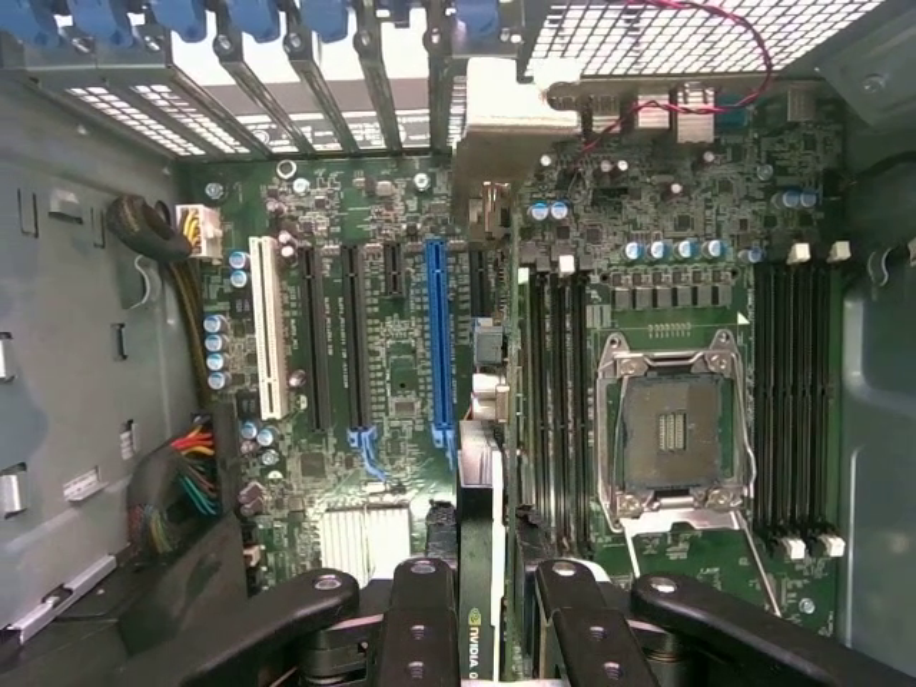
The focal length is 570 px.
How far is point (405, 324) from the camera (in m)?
0.279
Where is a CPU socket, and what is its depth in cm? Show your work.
Position in the image: (673, 450)
Opposite edges: (671, 351), (676, 520)
Apparent span = sqrt((676 - 671)^2 + (520 - 351)^2) = 169 px
Real span: about 8.5 cm
Distance from the camera = focal length * real span / apparent span = 570 * 8.5 / 169 = 28.7 cm
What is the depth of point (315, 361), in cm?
27.7
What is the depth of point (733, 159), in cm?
27.8
